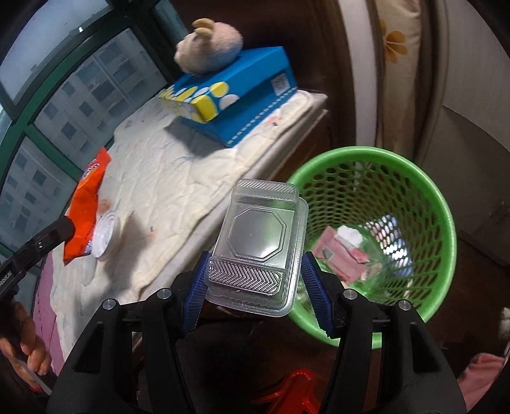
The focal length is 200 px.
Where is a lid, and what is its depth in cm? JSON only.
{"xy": [252, 275], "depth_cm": 9.8}
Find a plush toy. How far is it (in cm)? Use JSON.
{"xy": [213, 46], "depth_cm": 18.5}
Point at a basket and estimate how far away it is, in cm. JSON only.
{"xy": [367, 189], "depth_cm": 31.1}
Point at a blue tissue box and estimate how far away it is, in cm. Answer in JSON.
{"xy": [223, 104], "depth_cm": 21.1}
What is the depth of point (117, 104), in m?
0.59
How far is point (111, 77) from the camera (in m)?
0.51
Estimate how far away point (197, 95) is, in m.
0.20
